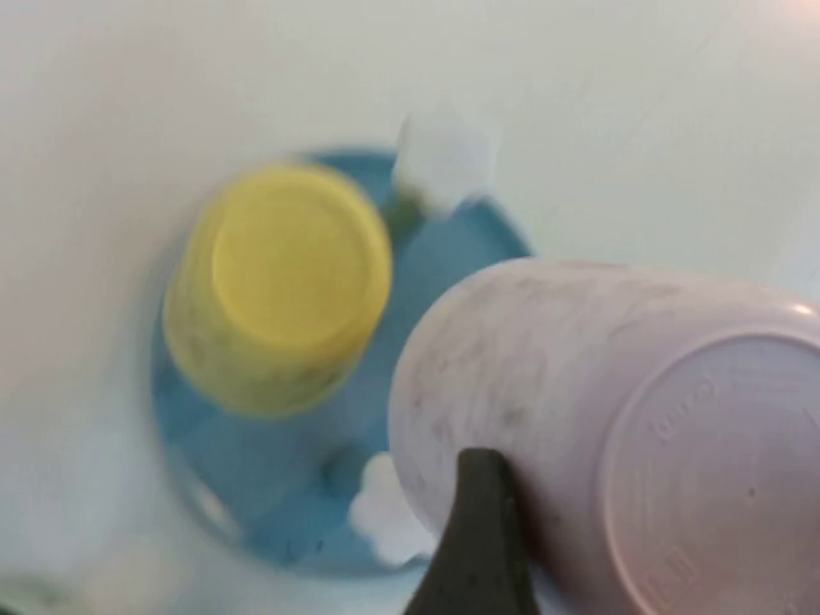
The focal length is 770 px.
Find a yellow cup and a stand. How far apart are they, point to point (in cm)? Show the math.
Yellow cup: pixel (281, 282), depth ~ 21.8 cm
Stand: pixel (481, 242), depth ~ 40.0 cm
Offset across the image ~ 8.0 cm
Depth offset = 40.0 - 21.8 = 18.2 cm
Total distance = sqrt(offset across the image**2 + depth offset**2) = sqrt(8.0**2 + 18.2**2) = 19.9 cm
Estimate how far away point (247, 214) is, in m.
0.217
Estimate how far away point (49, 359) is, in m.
0.355
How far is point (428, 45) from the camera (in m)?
0.416
